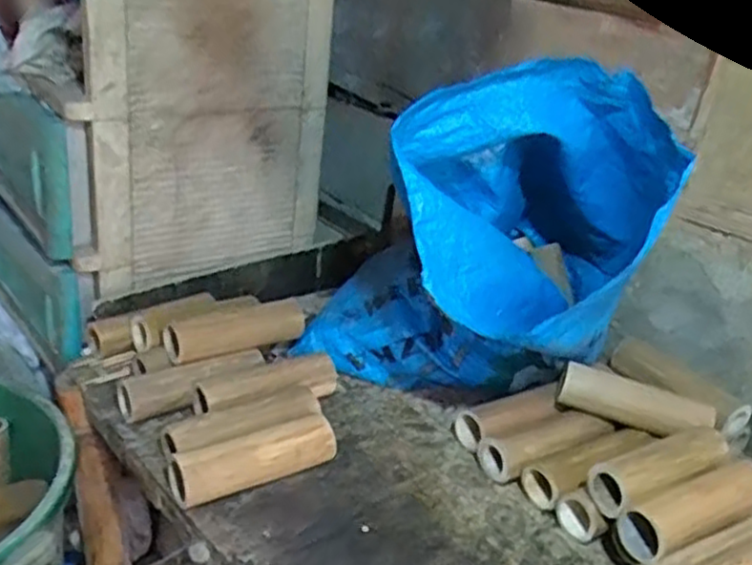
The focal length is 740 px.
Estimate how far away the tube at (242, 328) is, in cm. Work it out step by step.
Opposite edges: (163, 345), (303, 313)
True span ≈ 19.2 cm
Span in pixels = √((303 − 163)² + (345 − 313)²) = 144 px
Distance from the camera = focal length × true span ÷ span in pixels = 740 × 19.2 ÷ 144 = 98.7 cm
